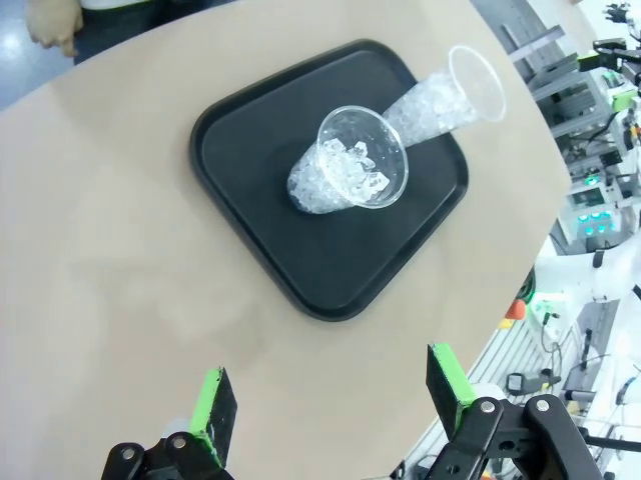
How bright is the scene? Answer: The scene is brightly lit, with the tabletop looking pale and slightly washed out.
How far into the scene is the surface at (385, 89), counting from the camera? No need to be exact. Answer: 45 cm
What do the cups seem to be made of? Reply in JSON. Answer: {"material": "clear plastic"}
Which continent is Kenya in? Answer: Africa
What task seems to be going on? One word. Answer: Serving
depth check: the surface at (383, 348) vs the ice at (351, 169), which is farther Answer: the surface at (383, 348)
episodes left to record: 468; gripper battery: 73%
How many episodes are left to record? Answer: 468 episodes
